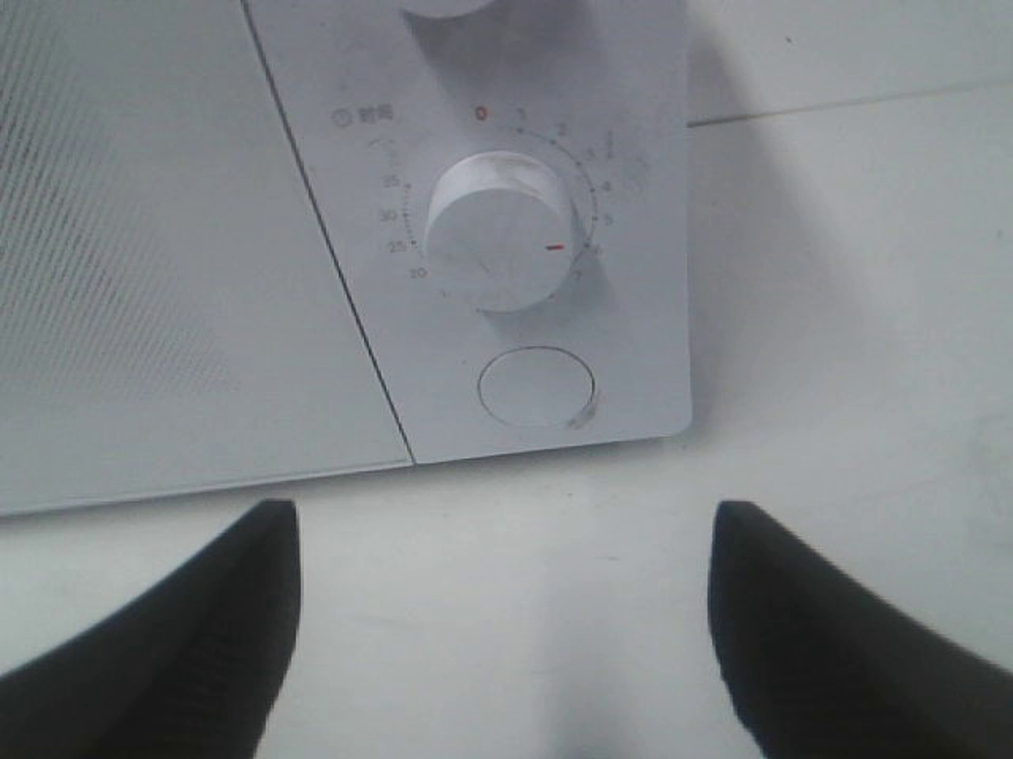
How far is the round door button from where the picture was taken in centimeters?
24.0 centimeters
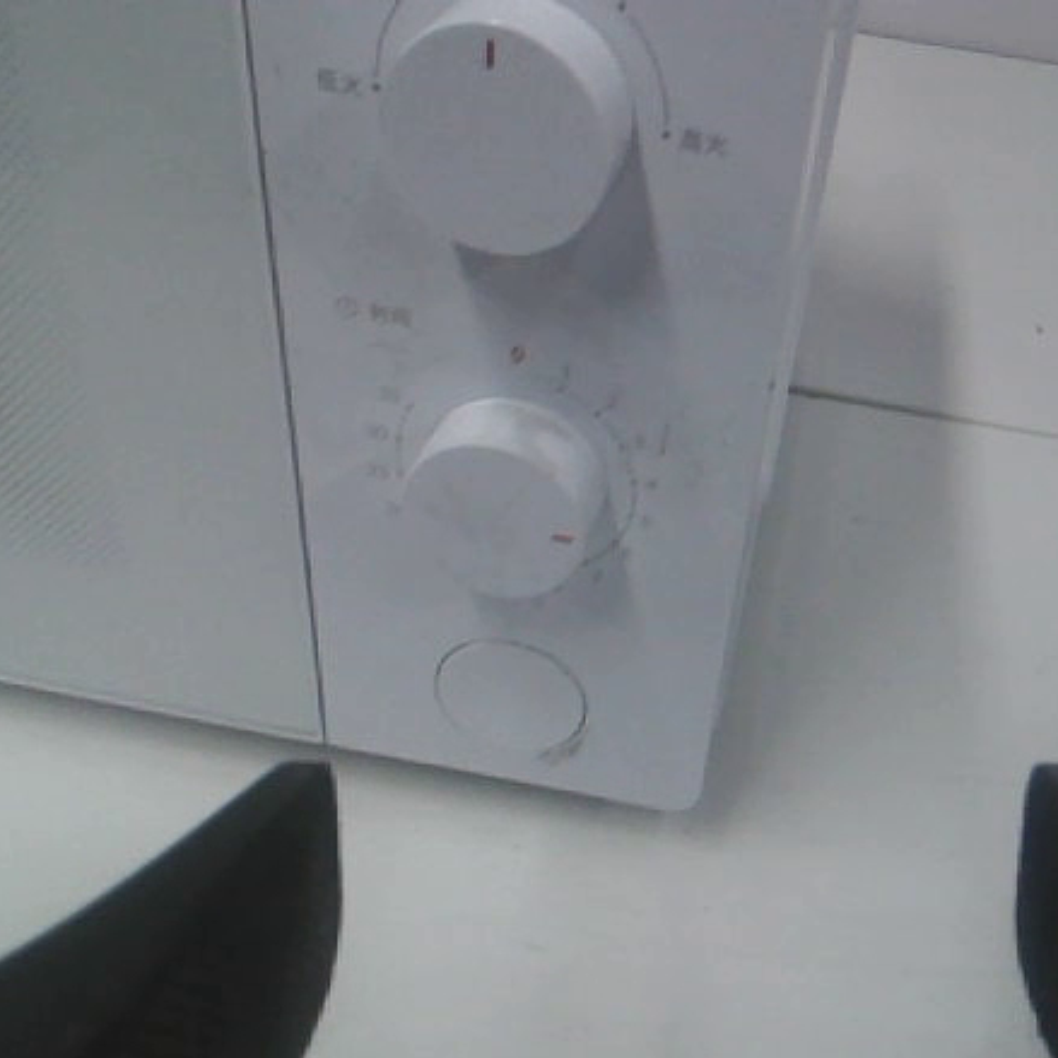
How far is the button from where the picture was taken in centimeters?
27.5 centimeters
